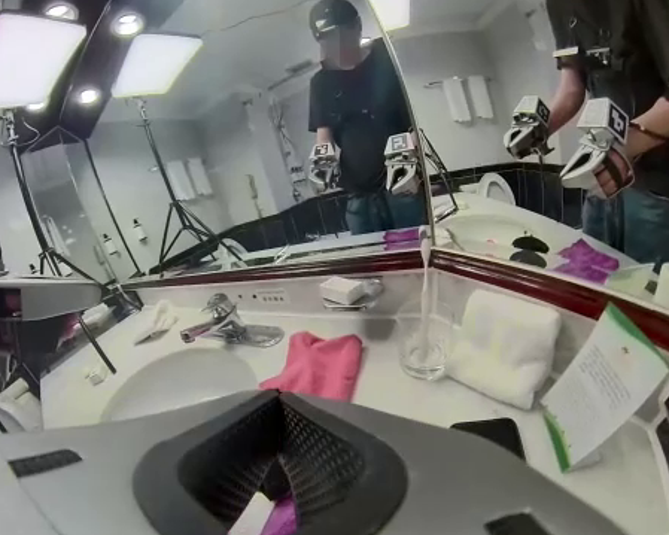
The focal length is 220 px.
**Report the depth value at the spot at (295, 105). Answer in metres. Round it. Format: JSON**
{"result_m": 2.08}

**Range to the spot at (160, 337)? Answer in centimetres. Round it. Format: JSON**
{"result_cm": 54}

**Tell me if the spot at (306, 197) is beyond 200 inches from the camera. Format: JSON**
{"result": false}

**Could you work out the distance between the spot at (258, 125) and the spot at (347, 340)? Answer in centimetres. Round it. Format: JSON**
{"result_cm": 221}

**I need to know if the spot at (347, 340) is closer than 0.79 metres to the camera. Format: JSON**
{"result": true}

